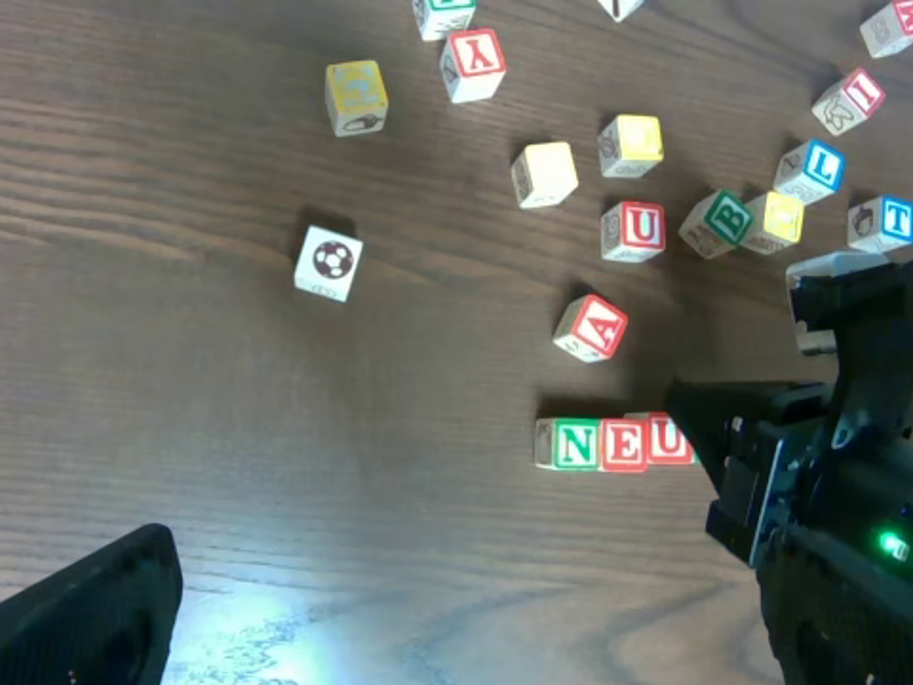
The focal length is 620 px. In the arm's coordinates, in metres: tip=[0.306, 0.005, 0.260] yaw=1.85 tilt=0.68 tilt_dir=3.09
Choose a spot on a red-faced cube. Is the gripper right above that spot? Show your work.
Red-faced cube: at (632, 225)
Where the gripper would land: (340, 484)
Error right in the image ≈ 0.171 m
Error up in the image ≈ 0.160 m
Image right, in the arm's axes = (cos(yaw), sin(yaw)) = (cos(1.85), sin(1.85)) = (-0.276, 0.961)
Image up, in the arm's axes = (-sin(yaw), cos(yaw)) = (-0.961, -0.276)
Move = error right × image right + error up × image up = 0.171 × (-0.276, 0.961) + 0.160 × (-0.961, -0.276) = (-0.201, 0.120) m
Goal = tip + move = (0.306, 0.005) + (-0.201, 0.120) = (0.105, 0.125) m
Length of the move = √((-0.201)² + 0.120²) = 0.234 m
Lined up (within 0.02 m)? 0.234 ≥ 0.02, so no
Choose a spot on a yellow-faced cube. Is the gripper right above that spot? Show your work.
Yellow-faced cube: at (356, 96)
Where the gripper would land: (340, 484)
Error right in the image ≈ -0.003 m
Error up in the image ≈ 0.220 m
Image right, in the arm's axes = (cos(yaw), sin(yaw)) = (cos(1.85), sin(1.85)) = (-0.276, 0.961)
Image up, in the arm's axes = (-sin(yaw), cos(yaw)) = (-0.961, -0.276)
Move = error right × image right + error up × image up = -0.003 × (-0.276, 0.961) + 0.220 × (-0.961, -0.276) = (-0.211, -0.064) m
Goal = tip + move = (0.306, 0.005) + (-0.211, -0.064) = (0.095, -0.059) m
Length of the move = √((-0.211)² + (-0.064)²) = 0.220 m
Lined up (within 0.02 m)? 0.220 ≥ 0.02, so no
